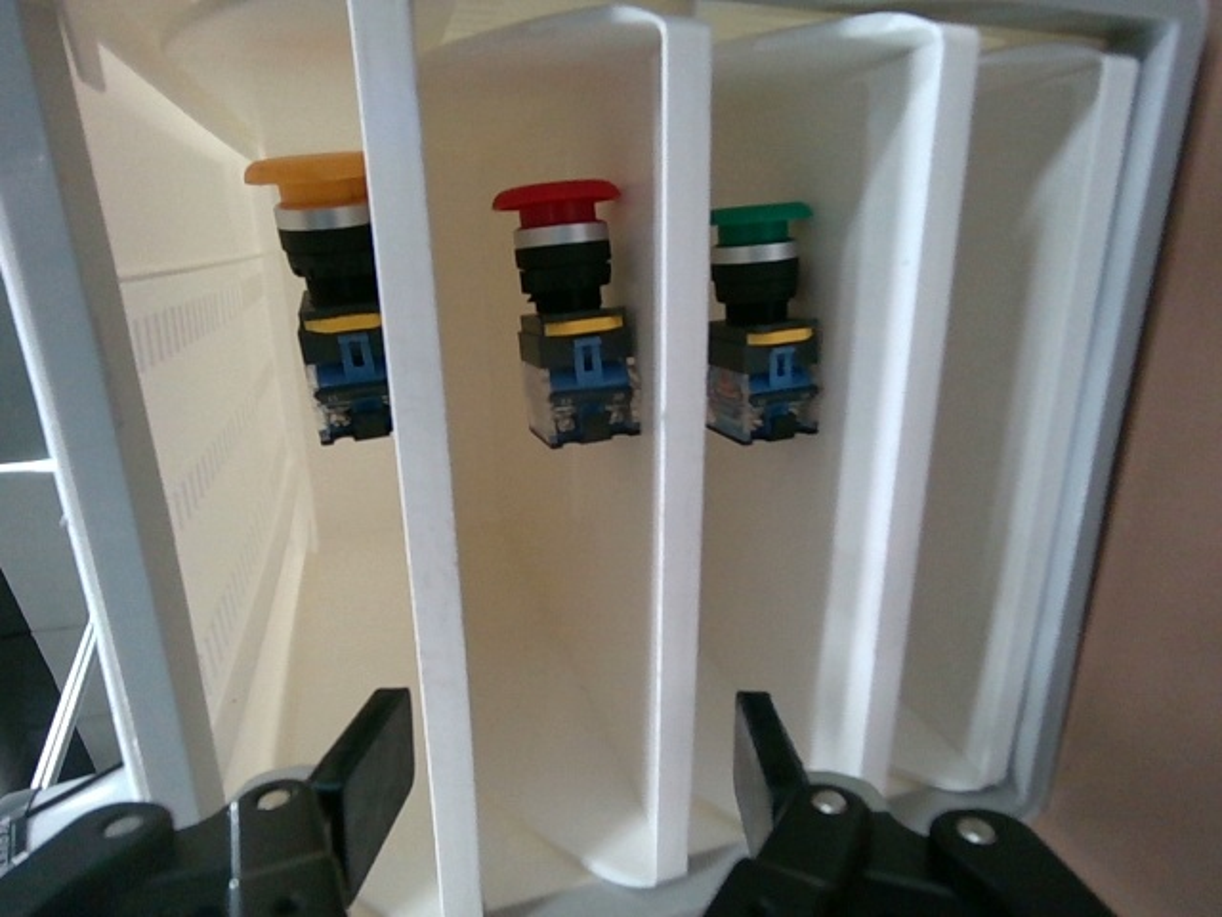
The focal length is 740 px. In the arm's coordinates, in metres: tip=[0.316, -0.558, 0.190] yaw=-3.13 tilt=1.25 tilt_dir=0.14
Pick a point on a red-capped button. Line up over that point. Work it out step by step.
Red-capped button: pixel (564, 287)
Where the gripper would land: (1190, 616)
Offset right in the picture: about -0.076 m
Offset up in the picture: about 0.101 m
Picture right, in the arm's axes = (cos(yaw), sin(yaw)) = (cos(-3.13), sin(-3.13)) = (-1.000, -0.012)
Picture up, in the arm's axes = (-sin(yaw), cos(yaw)) = (0.012, -1.000)
Move = offset right * picture right + offset up * picture up = -0.076 * (-1.000, -0.012) + 0.101 * (0.012, -1.000) = (0.077, -0.100) m
Goal = tip + move = (0.316, -0.558) + (0.077, -0.100) = (0.393, -0.658) m
Distance to move = sqrt(0.077^2 + (-0.100)^2) = 0.126 m
Lined up to begin with (within 0.02 m)? 0.126 >= 0.02, so no
